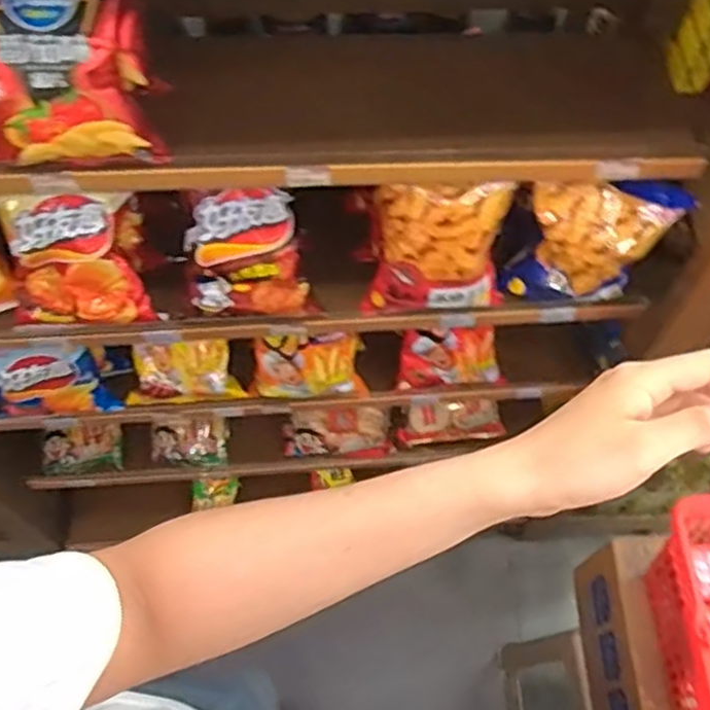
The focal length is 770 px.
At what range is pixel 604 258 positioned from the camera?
32.13 inches

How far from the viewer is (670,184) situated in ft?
2.625

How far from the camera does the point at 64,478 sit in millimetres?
1330

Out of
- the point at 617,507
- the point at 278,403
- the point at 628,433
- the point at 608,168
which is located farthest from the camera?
the point at 617,507

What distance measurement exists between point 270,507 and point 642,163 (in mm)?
540

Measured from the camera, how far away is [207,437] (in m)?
1.325

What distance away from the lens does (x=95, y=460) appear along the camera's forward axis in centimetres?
132.9

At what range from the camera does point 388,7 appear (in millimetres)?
945

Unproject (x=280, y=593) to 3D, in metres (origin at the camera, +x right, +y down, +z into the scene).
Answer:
(-0.042, 0.134, 0.439)

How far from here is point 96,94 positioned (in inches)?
27.39

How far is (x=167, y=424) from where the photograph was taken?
4.341ft

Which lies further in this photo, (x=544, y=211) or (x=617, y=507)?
(x=617, y=507)

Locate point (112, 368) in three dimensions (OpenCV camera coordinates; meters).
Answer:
(-0.351, 0.020, 1.139)

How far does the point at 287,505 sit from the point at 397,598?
1.355m

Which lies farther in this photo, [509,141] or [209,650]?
[509,141]

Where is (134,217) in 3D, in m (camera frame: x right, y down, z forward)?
(-0.258, -0.161, 0.917)

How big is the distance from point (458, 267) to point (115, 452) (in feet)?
2.483

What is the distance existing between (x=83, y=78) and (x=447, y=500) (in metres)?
0.503

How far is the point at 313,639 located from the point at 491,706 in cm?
41.6

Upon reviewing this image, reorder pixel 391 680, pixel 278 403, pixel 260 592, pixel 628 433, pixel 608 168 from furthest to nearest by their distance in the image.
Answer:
pixel 391 680 → pixel 278 403 → pixel 608 168 → pixel 260 592 → pixel 628 433

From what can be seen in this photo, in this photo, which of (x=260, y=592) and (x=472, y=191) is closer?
(x=260, y=592)

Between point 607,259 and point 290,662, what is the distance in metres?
1.269

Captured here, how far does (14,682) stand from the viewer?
1.131ft
